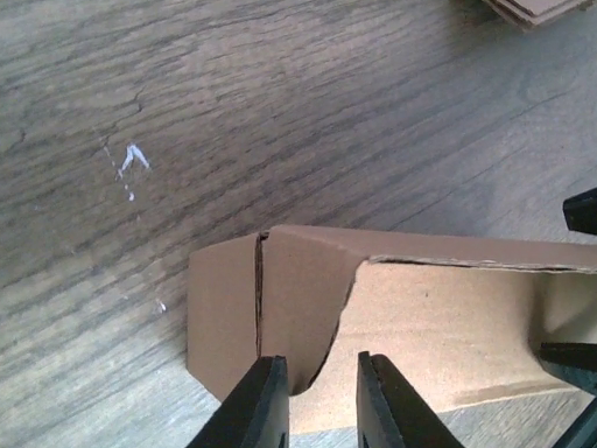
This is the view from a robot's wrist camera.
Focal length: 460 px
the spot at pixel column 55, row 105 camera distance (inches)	7.2
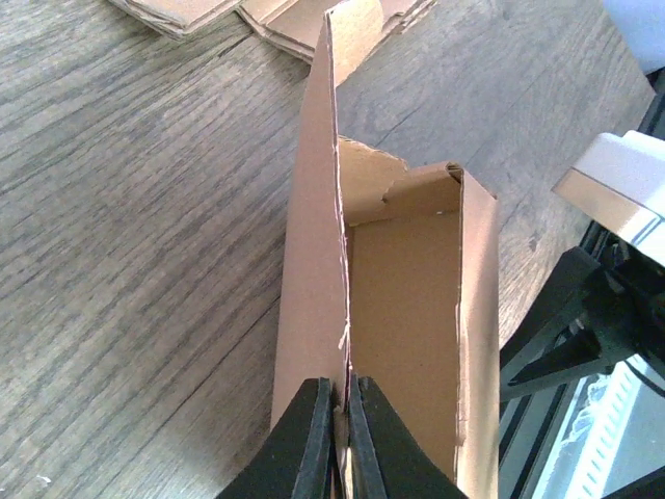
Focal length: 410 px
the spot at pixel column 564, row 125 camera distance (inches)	15.3
